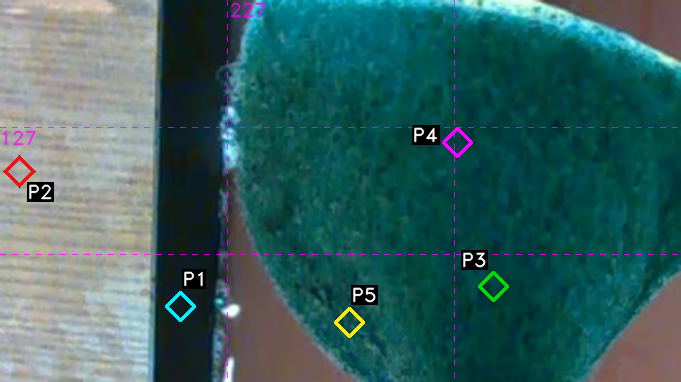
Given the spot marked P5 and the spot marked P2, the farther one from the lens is the spot marked P2.
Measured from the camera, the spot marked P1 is twenty-two centimetres away.
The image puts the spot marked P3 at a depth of eight centimetres.
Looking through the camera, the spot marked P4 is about eight centimetres away.
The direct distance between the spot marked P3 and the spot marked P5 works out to two centimetres.
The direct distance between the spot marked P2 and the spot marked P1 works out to eight centimetres.
